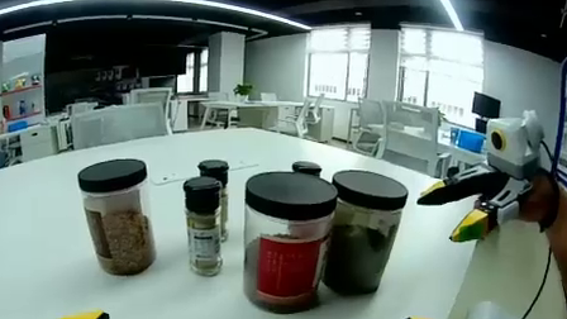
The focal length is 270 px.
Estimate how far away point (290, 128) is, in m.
3.976
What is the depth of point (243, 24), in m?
5.115
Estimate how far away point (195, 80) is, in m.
6.326
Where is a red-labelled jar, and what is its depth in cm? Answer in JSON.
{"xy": [287, 204], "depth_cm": 20.3}
